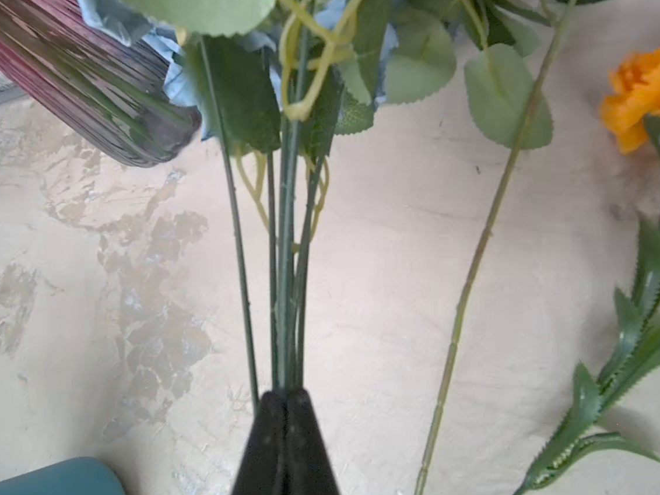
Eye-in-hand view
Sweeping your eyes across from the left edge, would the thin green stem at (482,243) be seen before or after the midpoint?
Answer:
After
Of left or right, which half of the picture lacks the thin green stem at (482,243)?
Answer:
Left
